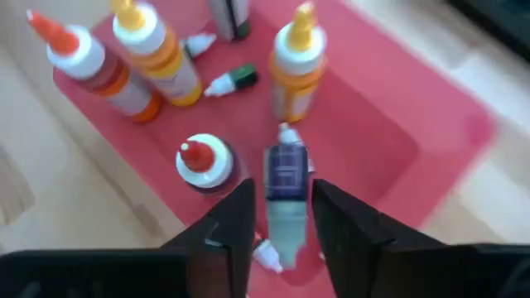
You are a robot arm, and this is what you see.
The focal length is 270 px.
A card covers exactly one half of the image, left or right. Which half must it be if the white cap at (142,40) is hidden? Left.
Which half of the photo should I crop off to keep the part of the red tray at (394,129), left or right? Left.
Suppose the right side of the image were blacked out. Would the white cap at (142,40) be hidden? No.
Would turning the camera left reduce the error in centring the red tray at (394,129)? No.
